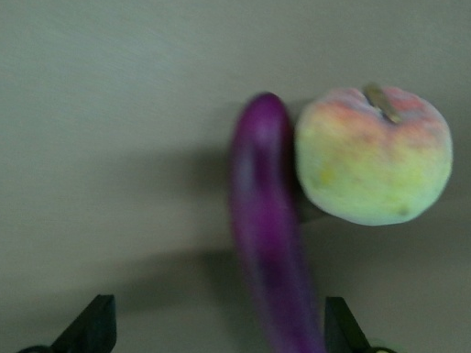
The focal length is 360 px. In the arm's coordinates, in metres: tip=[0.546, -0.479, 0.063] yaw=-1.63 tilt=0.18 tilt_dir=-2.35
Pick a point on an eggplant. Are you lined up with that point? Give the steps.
Eggplant: pixel (268, 229)
Spot straight below the gripper: (213, 244)
Offset right in the image ≈ 0.029 m
Offset up in the image ≈ 0.021 m
Image right, in the arm's axes = (cos(yaw), sin(yaw)) = (cos(-1.63), sin(-1.63)) = (-0.059, -0.998)
Image up, in the arm's axes = (-sin(yaw), cos(yaw)) = (0.998, -0.059)
Move = offset right × image right + offset up × image up = 0.029 × (-0.059, -0.998) + 0.021 × (0.998, -0.059) = (0.019, -0.030) m
New position = tip + move = (0.546, -0.479) + (0.019, -0.030) = (0.565, -0.509) m
Distance to move = √(0.019² + (-0.030)²) = 0.036 m
Lined up (within 0.02 m)? 0.036 ≥ 0.02, so no
